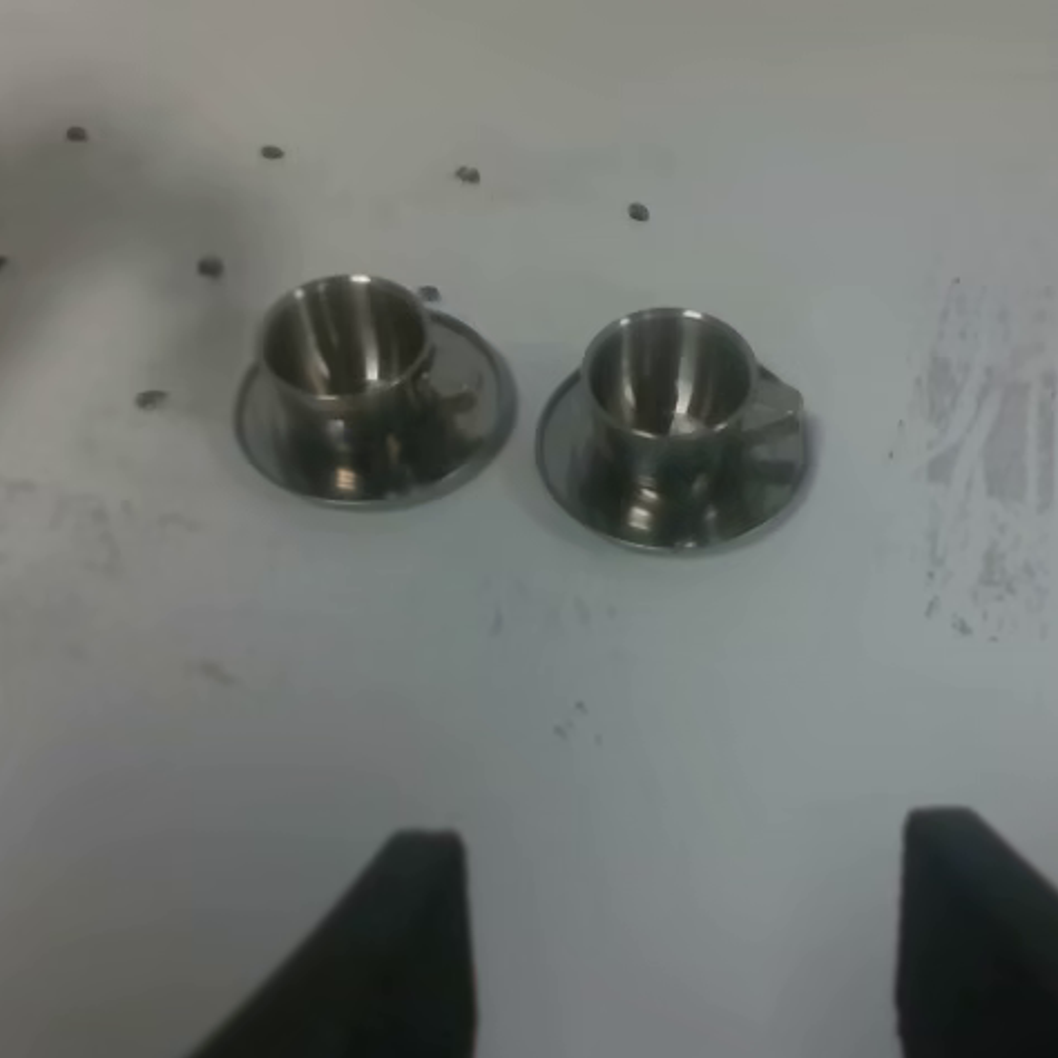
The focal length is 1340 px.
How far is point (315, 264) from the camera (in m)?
0.526
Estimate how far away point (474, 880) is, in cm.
36.9
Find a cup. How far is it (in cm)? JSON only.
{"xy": [681, 396], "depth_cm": 45.4}
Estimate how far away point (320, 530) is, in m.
0.446
